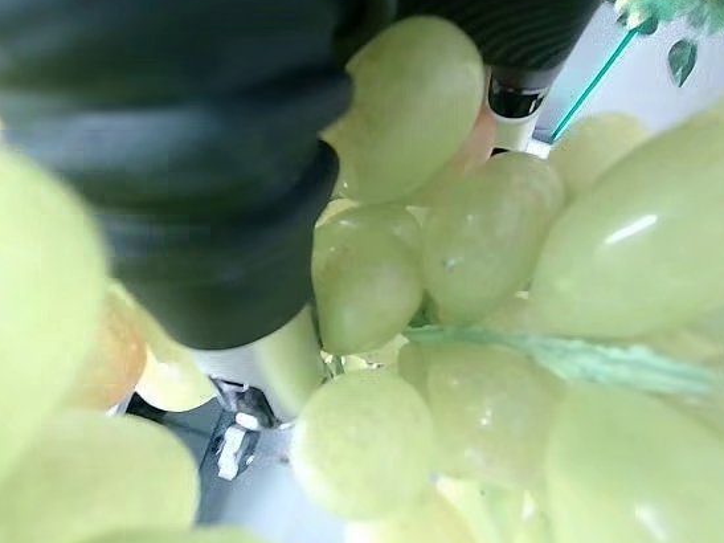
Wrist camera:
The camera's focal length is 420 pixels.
i need the depth for the spot at pixel (x=389, y=50)
I need it in cm. Roughly is fine. Just the number.
=> 8
Let me know the depth of the spot at pixel (x=172, y=495). I need it in cm. Roughly is fine. Just the number.
=> 7
Give me the depth of the spot at pixel (x=86, y=436). I need it in cm. Roughly is fine. Just the number.
=> 6
Checking: how far is the spot at pixel (x=115, y=378) from my camera right now in cm? Roughly is fine. Just the number.
=> 10
Depth to the spot at pixel (x=489, y=217), please. I need it in cm. Roughly is fine. Just the number.
=> 9
